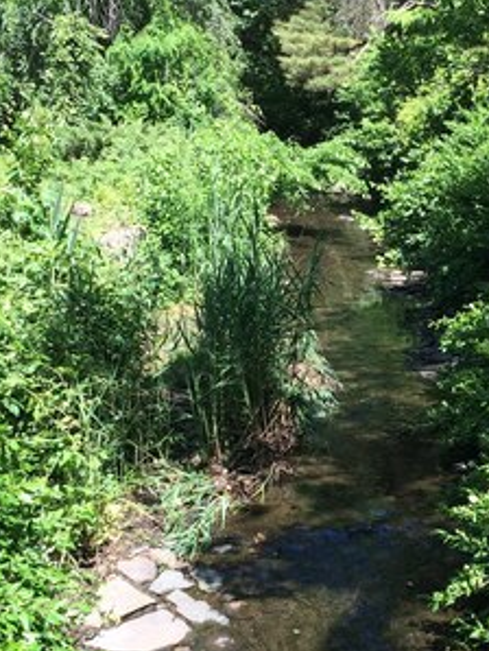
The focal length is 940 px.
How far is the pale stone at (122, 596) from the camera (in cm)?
471.5
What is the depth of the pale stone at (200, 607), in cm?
469.3
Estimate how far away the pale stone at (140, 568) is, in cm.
501.2
